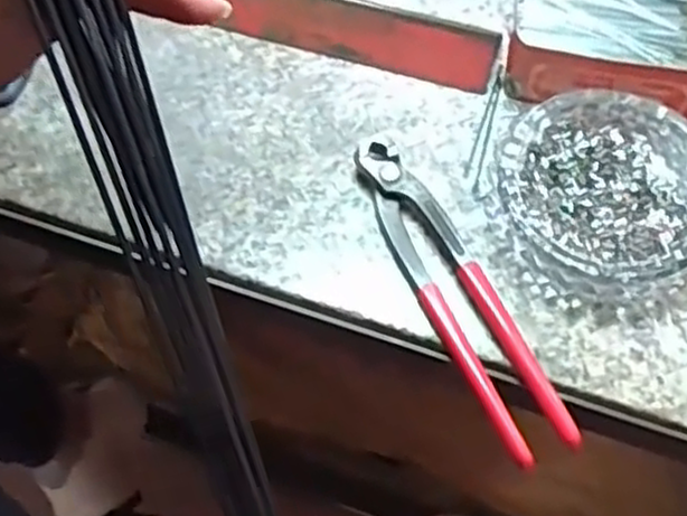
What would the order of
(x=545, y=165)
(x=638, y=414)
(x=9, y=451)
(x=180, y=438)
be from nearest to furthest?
(x=638, y=414) → (x=545, y=165) → (x=9, y=451) → (x=180, y=438)

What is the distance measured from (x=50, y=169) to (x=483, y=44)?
0.277m

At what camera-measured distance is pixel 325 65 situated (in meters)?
0.536

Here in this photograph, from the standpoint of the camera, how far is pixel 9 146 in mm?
510

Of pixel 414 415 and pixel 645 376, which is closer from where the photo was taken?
pixel 645 376

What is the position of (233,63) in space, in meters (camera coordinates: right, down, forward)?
(-0.071, -0.125, 0.539)

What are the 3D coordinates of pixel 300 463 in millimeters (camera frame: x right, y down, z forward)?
(-60, 285, 1149)

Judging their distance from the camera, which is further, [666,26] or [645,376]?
[666,26]

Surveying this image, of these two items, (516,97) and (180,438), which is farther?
(180,438)

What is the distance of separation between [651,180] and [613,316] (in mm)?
82

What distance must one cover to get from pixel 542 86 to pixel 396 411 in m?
0.694

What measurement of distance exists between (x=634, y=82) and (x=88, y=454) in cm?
67.6

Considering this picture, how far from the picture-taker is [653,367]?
17.53 inches

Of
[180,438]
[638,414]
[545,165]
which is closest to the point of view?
[638,414]

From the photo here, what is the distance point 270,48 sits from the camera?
0.541 m

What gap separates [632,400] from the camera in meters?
0.438

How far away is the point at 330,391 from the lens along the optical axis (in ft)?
3.757

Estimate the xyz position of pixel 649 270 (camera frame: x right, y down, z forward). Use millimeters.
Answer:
(159, 6, 438)

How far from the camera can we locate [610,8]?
1.736ft

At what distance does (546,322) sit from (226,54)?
0.264m

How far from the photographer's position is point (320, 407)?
3.766ft

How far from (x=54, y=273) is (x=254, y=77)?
0.807m

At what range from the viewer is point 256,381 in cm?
115.8
